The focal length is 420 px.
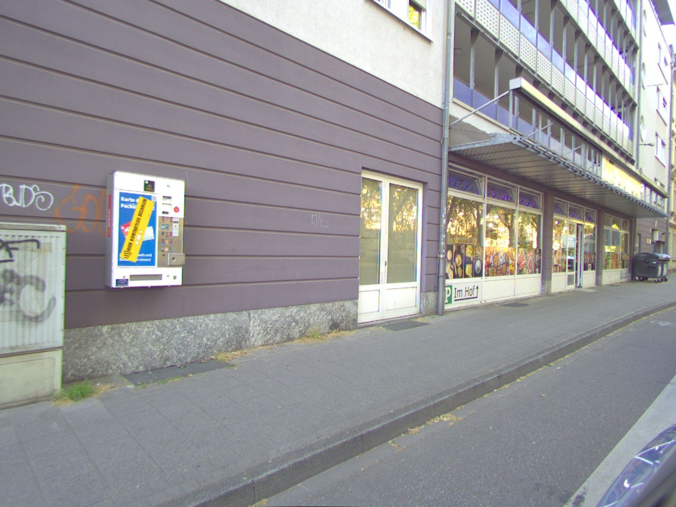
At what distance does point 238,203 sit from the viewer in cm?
491

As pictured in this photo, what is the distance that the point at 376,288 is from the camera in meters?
7.10

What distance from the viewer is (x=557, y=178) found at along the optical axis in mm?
11864

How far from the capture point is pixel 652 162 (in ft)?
82.4

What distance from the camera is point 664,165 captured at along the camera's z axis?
28473 mm

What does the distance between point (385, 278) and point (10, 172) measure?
5417 mm

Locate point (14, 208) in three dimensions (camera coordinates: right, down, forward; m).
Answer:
(-2.69, -0.36, 3.32)

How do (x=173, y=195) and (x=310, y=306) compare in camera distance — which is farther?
(x=310, y=306)

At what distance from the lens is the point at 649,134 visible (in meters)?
24.1

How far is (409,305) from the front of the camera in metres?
7.81

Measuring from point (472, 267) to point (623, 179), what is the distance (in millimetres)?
7979

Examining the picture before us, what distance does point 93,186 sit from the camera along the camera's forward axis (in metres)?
3.75

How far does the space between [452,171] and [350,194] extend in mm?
4298

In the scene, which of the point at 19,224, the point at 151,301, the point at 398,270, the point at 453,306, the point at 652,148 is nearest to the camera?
the point at 19,224

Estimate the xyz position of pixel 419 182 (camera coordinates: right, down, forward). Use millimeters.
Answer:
(1520, -1279, 7961)

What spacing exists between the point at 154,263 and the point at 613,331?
27.7 ft

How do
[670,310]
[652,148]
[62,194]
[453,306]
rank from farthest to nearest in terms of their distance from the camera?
1. [652,148]
2. [670,310]
3. [453,306]
4. [62,194]

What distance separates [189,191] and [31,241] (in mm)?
1637

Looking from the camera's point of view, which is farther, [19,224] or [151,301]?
[151,301]

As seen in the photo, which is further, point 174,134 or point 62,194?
point 174,134

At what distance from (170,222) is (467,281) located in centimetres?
711

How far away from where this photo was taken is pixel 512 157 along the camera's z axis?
923cm

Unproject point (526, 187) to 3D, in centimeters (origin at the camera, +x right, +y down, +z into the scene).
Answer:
(549, -185, 1262)
